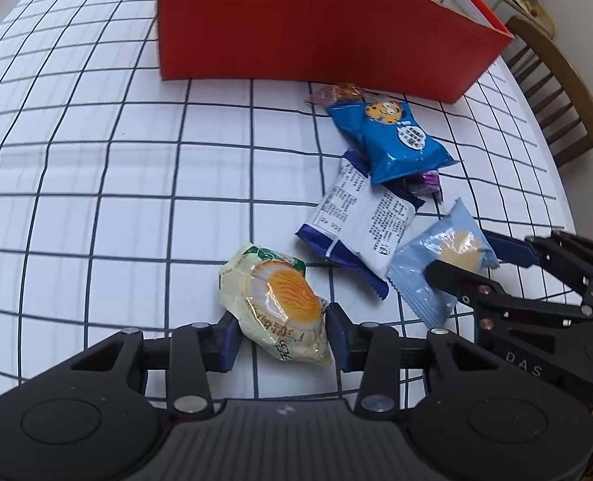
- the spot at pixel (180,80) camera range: 21 cm.
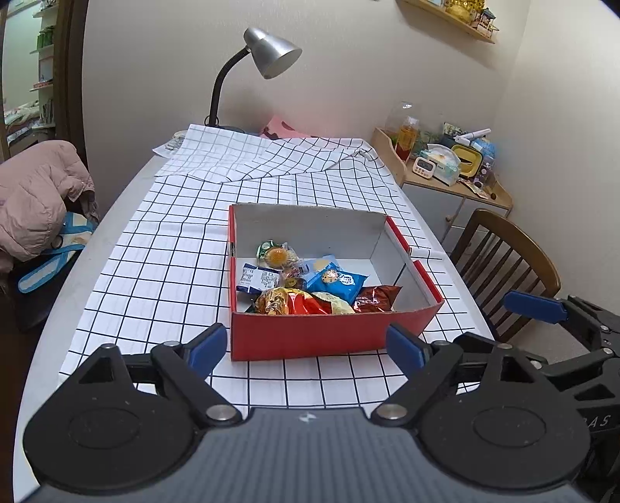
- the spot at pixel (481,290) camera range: 103 cm.
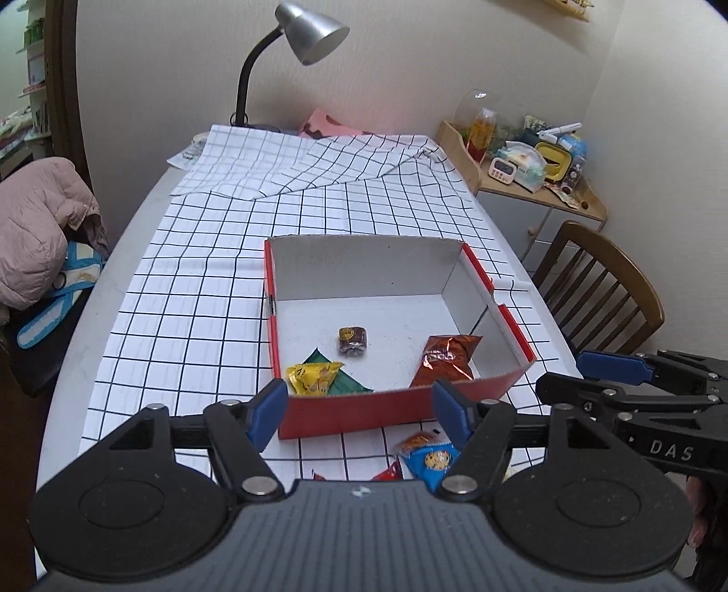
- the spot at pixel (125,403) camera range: 32 cm.
